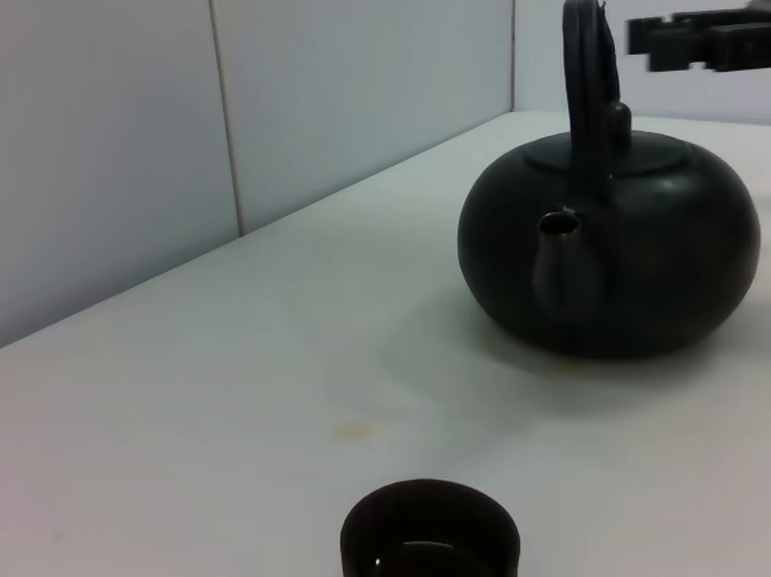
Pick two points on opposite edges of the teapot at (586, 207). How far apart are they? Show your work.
Real size: about 11.3 cm
Edge pixels: (475, 296), (673, 139)
Apparent size = sqrt((673 - 475)^2 + (296 - 139)^2) = 253 px
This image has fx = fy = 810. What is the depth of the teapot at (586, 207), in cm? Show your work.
Distance = focal length * real size / apparent size = 810 * 11.3 / 253 = 36.2 cm
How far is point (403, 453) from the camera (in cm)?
32.1
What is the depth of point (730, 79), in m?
0.72
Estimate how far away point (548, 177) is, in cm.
35.8
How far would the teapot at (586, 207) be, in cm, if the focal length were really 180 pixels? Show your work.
Distance = focal length * real size / apparent size = 180 * 11.3 / 253 = 8.0 cm
